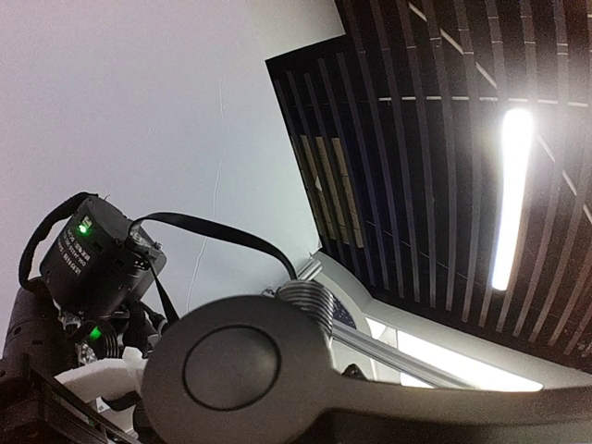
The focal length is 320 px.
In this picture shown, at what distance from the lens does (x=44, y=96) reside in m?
0.363

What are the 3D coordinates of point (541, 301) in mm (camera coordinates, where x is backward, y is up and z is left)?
(-1617, -578, -1734)

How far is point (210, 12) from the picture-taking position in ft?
1.701

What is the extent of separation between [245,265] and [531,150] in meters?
1.518

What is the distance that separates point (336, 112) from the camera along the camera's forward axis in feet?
6.638

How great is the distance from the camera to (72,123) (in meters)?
0.406

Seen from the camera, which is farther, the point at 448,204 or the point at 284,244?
the point at 448,204

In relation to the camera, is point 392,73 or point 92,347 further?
point 392,73

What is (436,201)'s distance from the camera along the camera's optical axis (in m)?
1.879

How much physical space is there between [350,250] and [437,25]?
6.406 feet

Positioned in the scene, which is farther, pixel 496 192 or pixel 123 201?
pixel 496 192

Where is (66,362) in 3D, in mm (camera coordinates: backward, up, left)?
(-125, -77, 117)

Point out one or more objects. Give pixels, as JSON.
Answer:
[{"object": "faucet", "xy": [231, 365]}]

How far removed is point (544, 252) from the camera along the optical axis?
1432mm

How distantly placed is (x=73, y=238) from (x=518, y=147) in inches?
67.89

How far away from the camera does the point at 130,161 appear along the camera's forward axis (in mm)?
488

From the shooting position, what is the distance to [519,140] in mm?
1234

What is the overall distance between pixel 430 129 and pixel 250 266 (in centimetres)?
143.2
